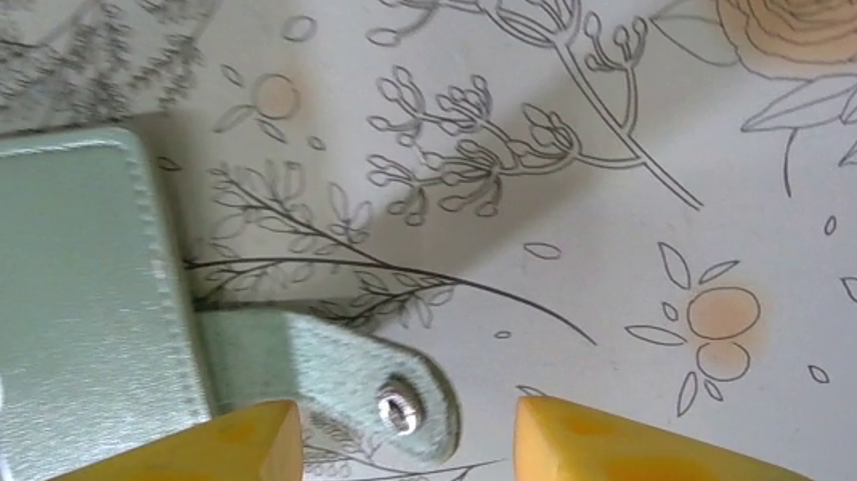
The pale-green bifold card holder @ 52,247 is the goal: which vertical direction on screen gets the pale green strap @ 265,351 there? up
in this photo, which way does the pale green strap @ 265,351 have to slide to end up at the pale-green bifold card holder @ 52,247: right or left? left
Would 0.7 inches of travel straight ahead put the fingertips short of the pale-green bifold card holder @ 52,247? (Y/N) Y
